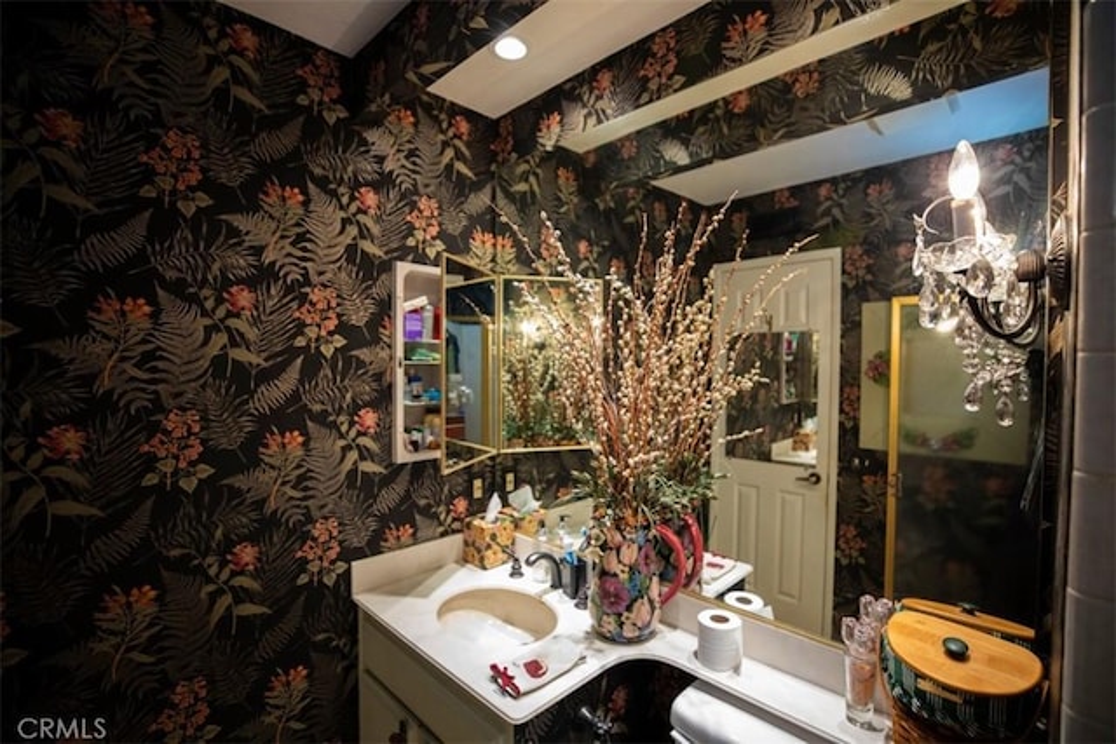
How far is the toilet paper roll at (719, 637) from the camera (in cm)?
106.4
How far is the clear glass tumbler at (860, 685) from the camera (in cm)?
90.1
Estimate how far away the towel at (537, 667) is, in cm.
105.7
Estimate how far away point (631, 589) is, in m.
1.155
